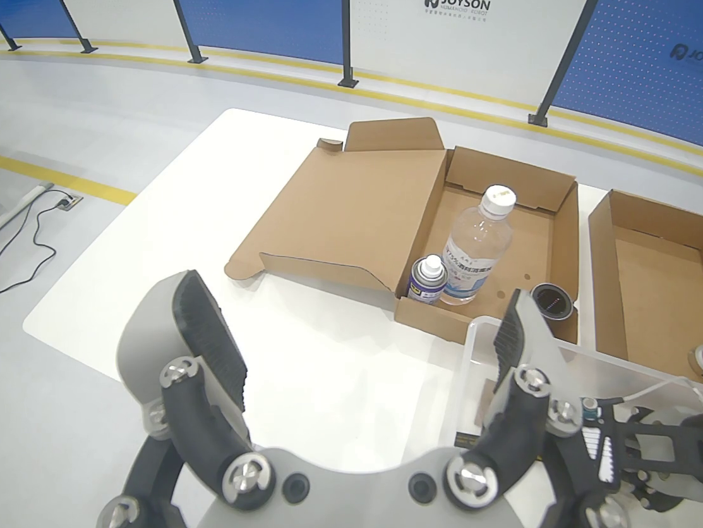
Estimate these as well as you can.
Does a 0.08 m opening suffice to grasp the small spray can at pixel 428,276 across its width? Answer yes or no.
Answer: yes
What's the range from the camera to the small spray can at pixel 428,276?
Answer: 13.4 in
